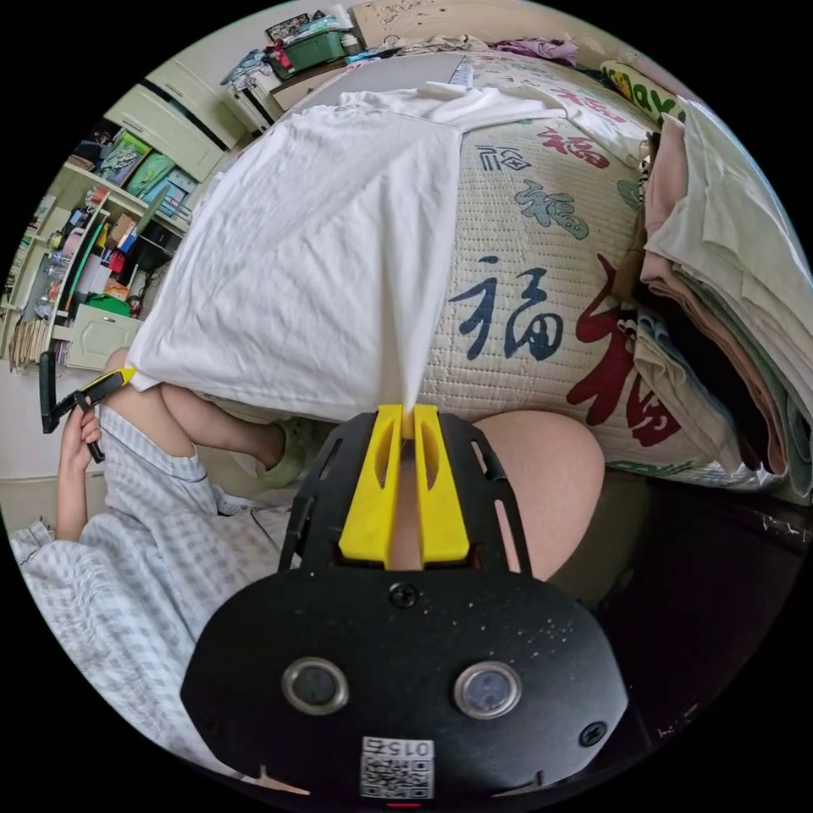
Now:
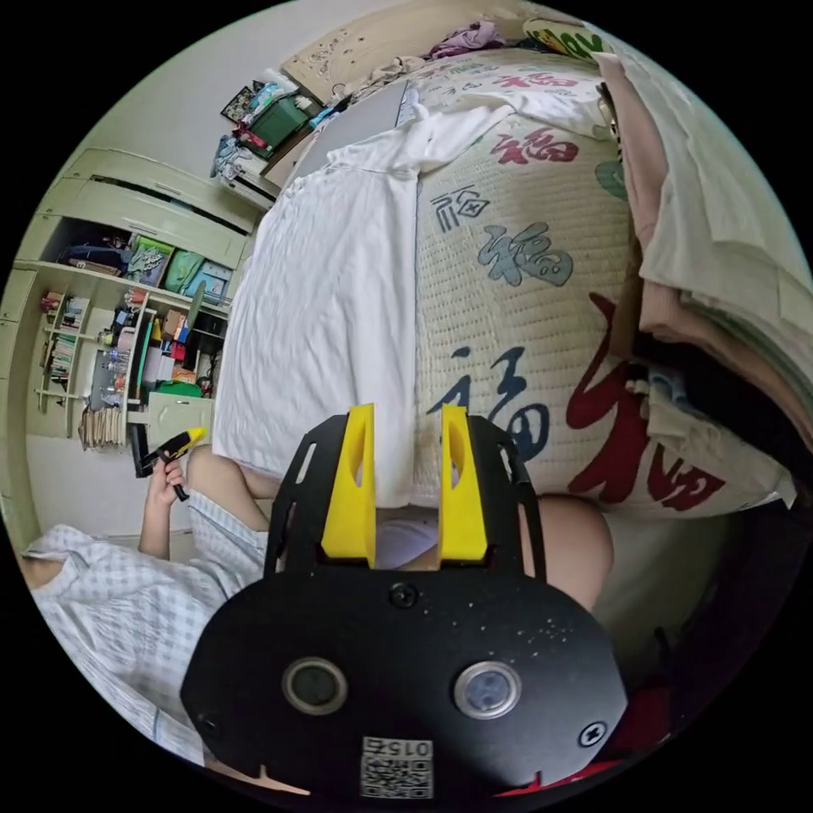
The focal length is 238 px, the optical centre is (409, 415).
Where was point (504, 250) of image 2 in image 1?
[539, 199]
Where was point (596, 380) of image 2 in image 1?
[599, 311]
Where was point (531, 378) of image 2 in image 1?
[550, 294]
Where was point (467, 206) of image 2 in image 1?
[511, 160]
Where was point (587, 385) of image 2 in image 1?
[592, 312]
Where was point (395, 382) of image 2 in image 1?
[420, 266]
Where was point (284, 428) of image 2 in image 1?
[254, 307]
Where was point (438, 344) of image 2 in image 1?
[465, 248]
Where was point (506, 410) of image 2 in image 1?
[528, 312]
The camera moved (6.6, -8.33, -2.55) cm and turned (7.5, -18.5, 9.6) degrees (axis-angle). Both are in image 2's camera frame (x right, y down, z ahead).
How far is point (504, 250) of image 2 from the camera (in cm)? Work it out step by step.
Match in image 1: (539, 199)
Lens distortion: too large to triangulate
Depth ≈ 18.2 cm
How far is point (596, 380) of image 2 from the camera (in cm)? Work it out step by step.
Match in image 1: (599, 311)
Lens distortion: too large to triangulate
Depth ≈ 14.4 cm
